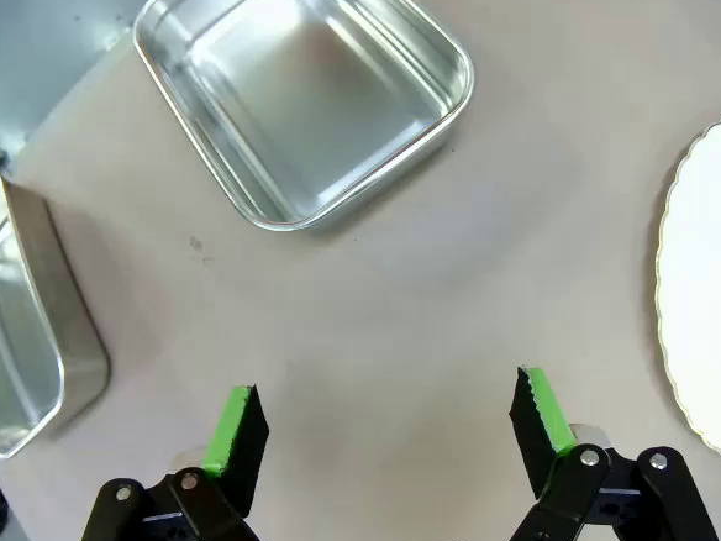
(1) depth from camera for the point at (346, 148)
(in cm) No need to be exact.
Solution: 25 cm
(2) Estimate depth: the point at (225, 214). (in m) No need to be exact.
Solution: 0.25 m
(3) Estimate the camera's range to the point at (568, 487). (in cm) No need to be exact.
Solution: 8 cm
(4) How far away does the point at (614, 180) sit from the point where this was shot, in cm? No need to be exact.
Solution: 22 cm
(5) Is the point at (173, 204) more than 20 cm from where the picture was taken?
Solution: yes
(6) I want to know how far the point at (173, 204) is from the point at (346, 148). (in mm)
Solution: 113 mm
